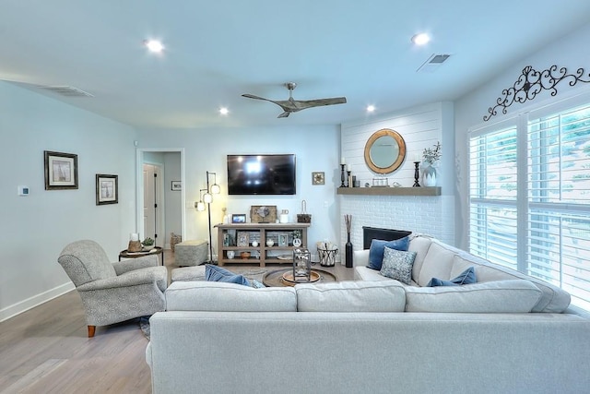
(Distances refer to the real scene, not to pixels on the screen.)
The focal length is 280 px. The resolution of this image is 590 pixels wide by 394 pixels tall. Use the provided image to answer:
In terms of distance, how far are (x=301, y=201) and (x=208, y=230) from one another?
194 centimetres

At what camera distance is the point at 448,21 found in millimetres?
2111

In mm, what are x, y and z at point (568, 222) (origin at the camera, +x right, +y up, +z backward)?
(2247, -212, -2326)

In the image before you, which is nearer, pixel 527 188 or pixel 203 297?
pixel 203 297

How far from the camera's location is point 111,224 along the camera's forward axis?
4902 mm

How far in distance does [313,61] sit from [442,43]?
1123 millimetres

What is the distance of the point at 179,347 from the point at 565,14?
11.1ft

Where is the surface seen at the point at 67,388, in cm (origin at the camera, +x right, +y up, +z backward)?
(-162, -137, -202)

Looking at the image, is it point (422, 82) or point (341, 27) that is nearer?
point (341, 27)

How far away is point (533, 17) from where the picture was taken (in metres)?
2.09

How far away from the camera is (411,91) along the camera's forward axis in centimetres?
367

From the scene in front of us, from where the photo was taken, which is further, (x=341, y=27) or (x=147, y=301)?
(x=147, y=301)

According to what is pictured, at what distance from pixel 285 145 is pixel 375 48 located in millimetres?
3155

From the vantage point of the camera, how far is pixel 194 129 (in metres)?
5.60

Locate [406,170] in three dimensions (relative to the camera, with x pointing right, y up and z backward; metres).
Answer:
(1.80, 0.43, -4.57)

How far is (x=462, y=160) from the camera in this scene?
13.0 feet

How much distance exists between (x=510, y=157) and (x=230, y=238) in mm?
4447

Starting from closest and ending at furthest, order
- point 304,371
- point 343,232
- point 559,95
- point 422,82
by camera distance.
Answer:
point 304,371 → point 559,95 → point 422,82 → point 343,232

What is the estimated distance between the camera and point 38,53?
8.25 feet

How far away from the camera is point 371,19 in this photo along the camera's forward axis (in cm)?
208

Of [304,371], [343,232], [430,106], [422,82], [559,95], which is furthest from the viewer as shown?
[343,232]

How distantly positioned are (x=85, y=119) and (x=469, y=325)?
5326mm

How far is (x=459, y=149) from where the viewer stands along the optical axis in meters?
3.99
